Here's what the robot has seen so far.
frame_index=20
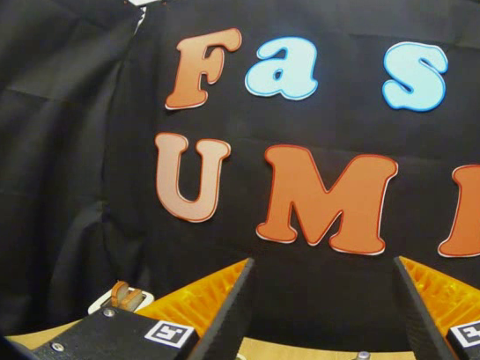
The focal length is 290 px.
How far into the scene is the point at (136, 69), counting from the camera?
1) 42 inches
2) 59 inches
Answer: 1
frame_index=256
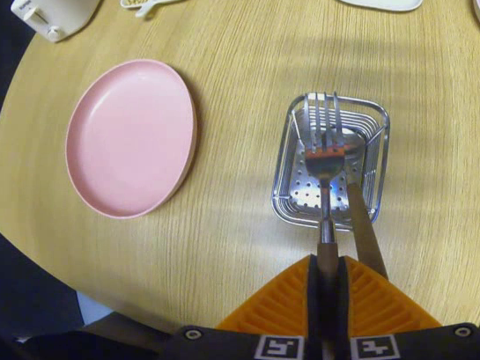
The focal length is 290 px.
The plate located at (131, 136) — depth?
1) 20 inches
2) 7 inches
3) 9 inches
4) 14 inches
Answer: 4
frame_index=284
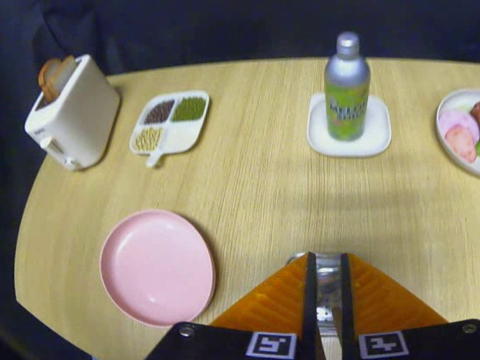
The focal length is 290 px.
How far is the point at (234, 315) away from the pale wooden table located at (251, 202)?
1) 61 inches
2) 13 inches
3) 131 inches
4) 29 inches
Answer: 2
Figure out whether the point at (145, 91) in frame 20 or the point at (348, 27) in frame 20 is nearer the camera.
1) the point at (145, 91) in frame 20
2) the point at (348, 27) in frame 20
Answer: 2
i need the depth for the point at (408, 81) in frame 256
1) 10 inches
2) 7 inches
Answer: 1
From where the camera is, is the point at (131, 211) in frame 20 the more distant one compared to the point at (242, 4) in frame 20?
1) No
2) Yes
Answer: 2
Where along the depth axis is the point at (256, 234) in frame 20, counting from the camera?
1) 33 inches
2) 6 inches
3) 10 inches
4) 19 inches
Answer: 1
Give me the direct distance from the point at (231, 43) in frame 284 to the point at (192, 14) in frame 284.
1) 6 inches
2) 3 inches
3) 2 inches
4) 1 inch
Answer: 1
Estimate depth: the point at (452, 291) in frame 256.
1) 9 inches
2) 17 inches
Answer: 1
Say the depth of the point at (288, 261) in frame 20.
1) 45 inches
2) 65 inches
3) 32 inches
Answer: 3
